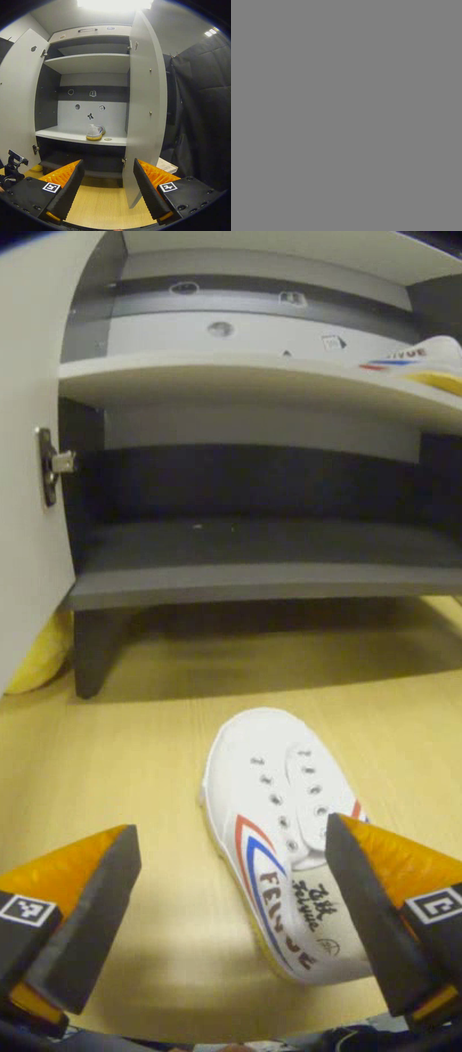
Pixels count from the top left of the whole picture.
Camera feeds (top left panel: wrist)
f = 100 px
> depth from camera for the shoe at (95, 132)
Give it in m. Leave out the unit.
0.426
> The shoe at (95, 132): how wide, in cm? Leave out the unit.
7.4
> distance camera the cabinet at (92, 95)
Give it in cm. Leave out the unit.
67.4
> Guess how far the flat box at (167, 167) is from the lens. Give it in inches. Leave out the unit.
21.7
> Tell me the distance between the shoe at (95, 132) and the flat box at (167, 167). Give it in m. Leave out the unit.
0.571
